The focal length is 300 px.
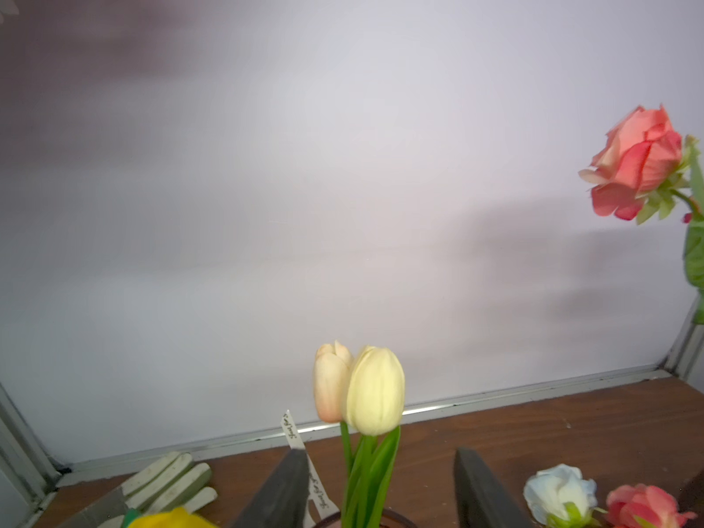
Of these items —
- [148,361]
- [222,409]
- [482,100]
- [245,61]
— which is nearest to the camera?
[245,61]

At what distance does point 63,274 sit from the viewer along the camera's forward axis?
40.5 centimetres

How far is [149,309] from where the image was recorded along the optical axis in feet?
1.412

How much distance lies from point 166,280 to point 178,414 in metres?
0.222

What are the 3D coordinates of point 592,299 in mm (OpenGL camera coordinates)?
(428, -59, -486)

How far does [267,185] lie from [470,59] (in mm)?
283

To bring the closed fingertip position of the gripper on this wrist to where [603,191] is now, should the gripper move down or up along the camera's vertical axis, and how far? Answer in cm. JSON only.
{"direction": "up", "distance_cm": 11.8}

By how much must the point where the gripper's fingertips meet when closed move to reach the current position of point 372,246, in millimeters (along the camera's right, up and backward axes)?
(22, 78, -333)

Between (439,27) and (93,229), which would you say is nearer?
(439,27)

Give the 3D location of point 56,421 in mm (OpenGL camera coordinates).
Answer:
(-446, -224, -477)

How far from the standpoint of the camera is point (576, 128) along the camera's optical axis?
1.288 feet

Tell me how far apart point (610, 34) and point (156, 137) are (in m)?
0.552

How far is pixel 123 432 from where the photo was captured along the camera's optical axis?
1.625 feet

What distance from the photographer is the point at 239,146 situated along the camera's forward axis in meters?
0.370

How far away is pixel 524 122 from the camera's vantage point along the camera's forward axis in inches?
15.16

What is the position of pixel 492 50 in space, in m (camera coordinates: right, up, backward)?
(0.169, 0.236, -0.355)

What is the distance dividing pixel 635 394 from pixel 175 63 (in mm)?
861

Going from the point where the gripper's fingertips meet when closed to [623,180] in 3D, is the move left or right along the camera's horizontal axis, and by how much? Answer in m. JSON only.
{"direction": "right", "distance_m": 0.214}

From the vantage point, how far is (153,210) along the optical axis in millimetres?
387

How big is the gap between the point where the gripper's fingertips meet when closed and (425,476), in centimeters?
40.5

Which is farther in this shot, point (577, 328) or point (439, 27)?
point (577, 328)

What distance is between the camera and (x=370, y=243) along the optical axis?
422mm

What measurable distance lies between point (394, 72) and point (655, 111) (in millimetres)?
250

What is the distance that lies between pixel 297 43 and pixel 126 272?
1.100 ft

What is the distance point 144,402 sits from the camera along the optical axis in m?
0.480

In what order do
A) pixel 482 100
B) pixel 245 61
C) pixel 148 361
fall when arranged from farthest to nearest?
pixel 148 361 > pixel 482 100 > pixel 245 61

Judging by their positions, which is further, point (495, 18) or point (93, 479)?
point (93, 479)
